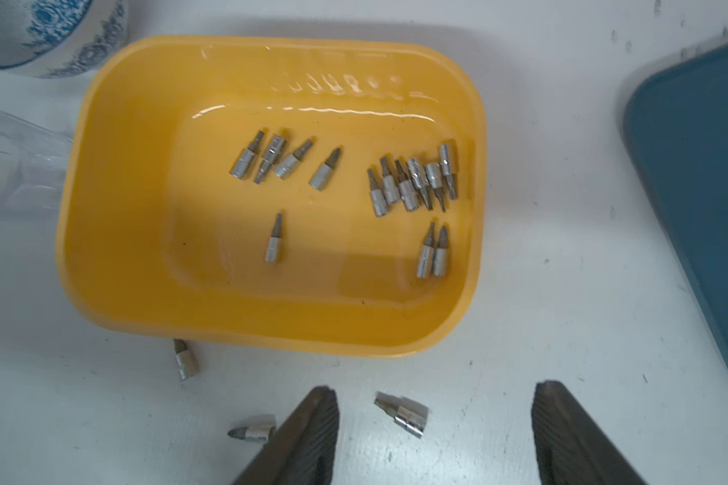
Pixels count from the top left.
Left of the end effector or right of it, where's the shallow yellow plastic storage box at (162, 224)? Left, that's it.
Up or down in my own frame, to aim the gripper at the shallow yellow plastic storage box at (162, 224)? The gripper should go down.
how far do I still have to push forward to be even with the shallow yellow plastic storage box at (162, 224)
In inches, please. 6.3 inches along the approach axis.
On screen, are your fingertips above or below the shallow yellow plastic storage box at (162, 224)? The fingertips appear below the shallow yellow plastic storage box at (162, 224) in the image.
